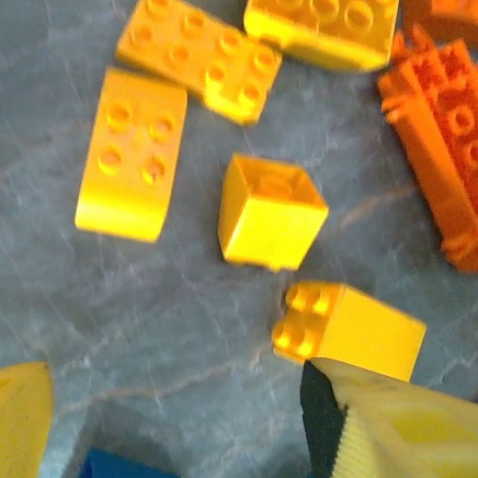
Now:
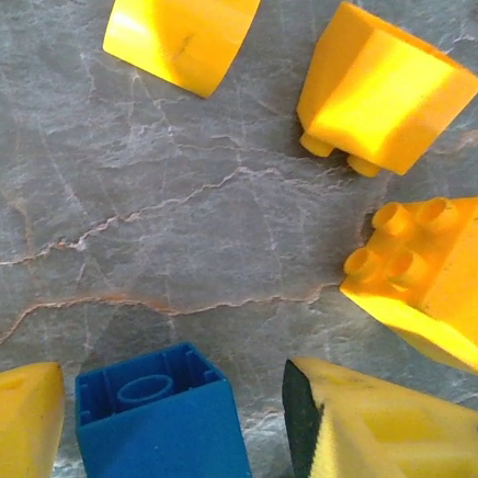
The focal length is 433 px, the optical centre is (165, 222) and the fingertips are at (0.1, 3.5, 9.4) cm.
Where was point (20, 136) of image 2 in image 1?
[31, 299]
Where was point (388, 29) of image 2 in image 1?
[265, 172]
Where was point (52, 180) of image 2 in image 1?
[58, 324]
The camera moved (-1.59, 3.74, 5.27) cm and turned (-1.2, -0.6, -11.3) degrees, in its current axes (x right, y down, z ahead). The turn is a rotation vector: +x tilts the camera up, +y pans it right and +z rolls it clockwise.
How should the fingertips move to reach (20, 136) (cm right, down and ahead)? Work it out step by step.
Same point in image 1: (31, 299)
Lens distortion: small
Corrected for the turn = (31, 299) rotated by (1.2, 0.6, 11.3) degrees = (25, 262)
Disparity in y = 262 - 136 = 126 px
Pixels from centre = 262 - 222 = 40 px
Depth = (focal length * move down - pixels from centre * move ahead) / disparity = (433 * 3.74 - 40 * 5.27) / 126 = (1619.42 - 210.8) / 126 = 1408.62 / 126 = 11.2 cm
Right of the camera = (x - centre x) * depth / focal length = (20 - 165) * 11.2 / 433 = -3.8 cm
Down from the camera = (y - centre y) * depth / focal length = (136 - 222) * 11.2 / 433 = -2.2 cm
Offset = (right, down, depth) - fingertips = (-3.8, -2.2, 11.2) - (0.1, 3.5, 9.4) = (-3.9, -5.7, 1.8) cm
Between the fingers? no
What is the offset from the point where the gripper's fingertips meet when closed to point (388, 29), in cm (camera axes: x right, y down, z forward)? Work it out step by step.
Same point in image 1: (265, 172)
Lens distortion: small
Corrected for the turn = (265, 172) rotated by (1.2, 0.6, 11.3) degrees = (279, 184)
Disparity in y = 184 - 29 = 155 px
Pixels from centre = 184 - 222 = -38 px
Depth = (focal length * move down - pixels from centre * move ahead) / disparity = (433 * 3.74 - (-38) * 5.27) / 155 = (1619.42 - (-200.26)) / 155 = 1819.68 / 155 = 11.7 cm
Right of the camera = (x - centre x) * depth / focal length = (388 - 165) * 11.7 / 433 = 6.0 cm
Down from the camera = (y - centre y) * depth / focal length = (29 - 222) * 11.7 / 433 = -5.2 cm
Offset = (right, down, depth) - fingertips = (6.0, -5.2, 11.7) - (0.1, 3.5, 9.4) = (5.9, -8.7, 2.3) cm
Between the fingers? no
